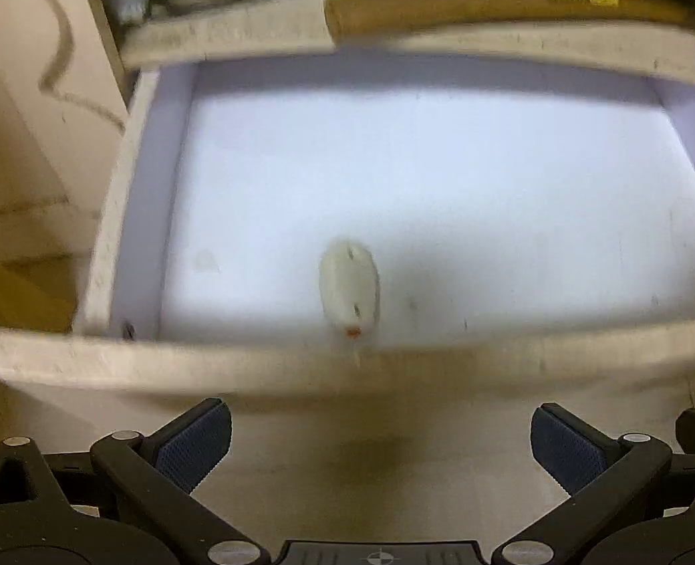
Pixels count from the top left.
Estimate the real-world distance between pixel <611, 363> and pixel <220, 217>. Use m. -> 0.232 metres
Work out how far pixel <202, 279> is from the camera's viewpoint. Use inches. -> 11.1 inches
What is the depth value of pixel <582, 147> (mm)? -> 336 millimetres
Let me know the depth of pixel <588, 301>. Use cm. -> 28.0 centimetres
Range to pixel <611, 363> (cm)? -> 17.6 centimetres
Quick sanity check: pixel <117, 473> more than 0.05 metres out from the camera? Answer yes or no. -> yes
